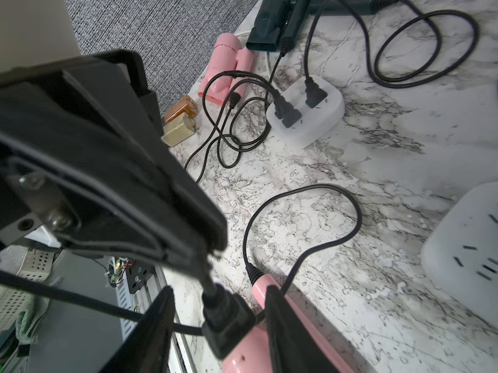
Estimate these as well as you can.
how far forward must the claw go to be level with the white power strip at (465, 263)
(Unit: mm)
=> roughly 63 mm
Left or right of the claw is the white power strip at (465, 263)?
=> right
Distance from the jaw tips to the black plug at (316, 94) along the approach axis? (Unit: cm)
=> roughly 26.2 cm
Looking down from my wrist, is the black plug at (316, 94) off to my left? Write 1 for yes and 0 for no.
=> 0
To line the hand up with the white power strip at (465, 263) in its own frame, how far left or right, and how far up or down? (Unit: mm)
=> right 198 mm / down 44 mm
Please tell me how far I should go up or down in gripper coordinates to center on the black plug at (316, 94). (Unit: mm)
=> up 58 mm
